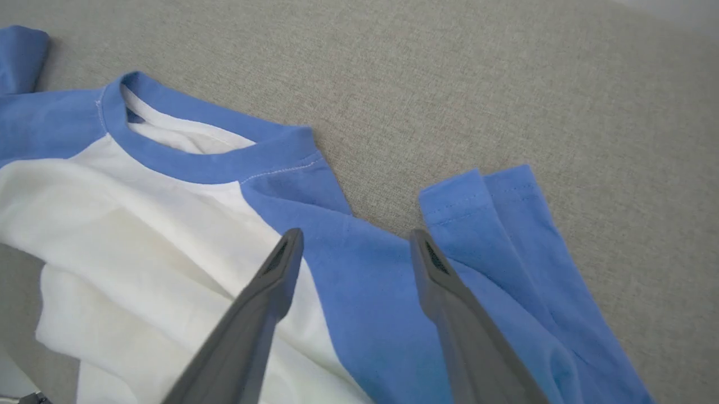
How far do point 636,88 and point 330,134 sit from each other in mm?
231

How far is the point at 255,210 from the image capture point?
0.16 metres

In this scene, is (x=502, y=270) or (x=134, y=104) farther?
(x=134, y=104)

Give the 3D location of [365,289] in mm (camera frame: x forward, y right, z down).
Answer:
(153, 4, 48)

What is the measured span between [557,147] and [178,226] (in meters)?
0.24

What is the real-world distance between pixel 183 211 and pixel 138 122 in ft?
0.33

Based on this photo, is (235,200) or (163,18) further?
(163,18)

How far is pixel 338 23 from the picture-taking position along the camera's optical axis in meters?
0.22

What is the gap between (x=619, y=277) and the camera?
0.527 feet

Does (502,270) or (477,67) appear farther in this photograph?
(477,67)

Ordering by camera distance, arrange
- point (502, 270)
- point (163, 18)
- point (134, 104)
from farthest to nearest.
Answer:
point (163, 18) > point (134, 104) > point (502, 270)

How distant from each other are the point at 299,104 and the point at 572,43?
219 millimetres

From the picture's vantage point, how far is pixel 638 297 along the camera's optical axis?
157 mm

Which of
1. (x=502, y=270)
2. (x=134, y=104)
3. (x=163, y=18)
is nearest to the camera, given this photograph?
(x=502, y=270)

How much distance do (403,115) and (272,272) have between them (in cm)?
14.8

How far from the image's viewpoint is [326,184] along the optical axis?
177 millimetres

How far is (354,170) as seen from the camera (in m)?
0.18

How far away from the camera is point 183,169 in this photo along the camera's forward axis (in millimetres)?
179

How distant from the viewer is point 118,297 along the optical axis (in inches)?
5.67

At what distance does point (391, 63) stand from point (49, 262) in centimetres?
25.6

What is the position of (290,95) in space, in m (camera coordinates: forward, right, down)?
(0.203, -0.049, -0.078)

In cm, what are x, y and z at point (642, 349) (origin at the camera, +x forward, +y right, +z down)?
(15.0, 16.4, 8.5)

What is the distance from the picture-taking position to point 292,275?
3.70 inches
